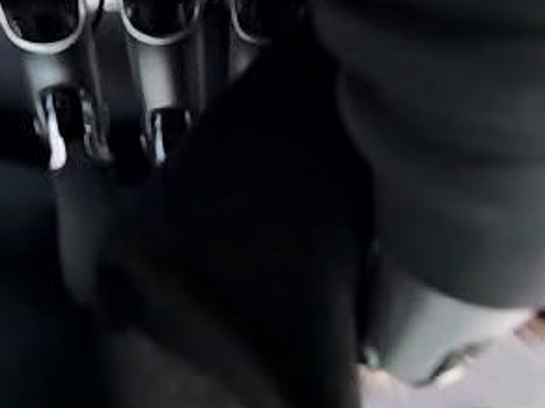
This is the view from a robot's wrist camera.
the spot at pixel (13, 239) depth estimate	12.0 cm
the spot at pixel (402, 41) depth estimate	6.7 cm
the spot at pixel (56, 215) depth estimate	11.9 cm
the spot at pixel (83, 168) depth estimate	11.3 cm
the spot at pixel (66, 263) depth estimate	11.0 cm
the spot at pixel (419, 95) depth estimate	6.9 cm
the spot at pixel (303, 269) depth	8.9 cm
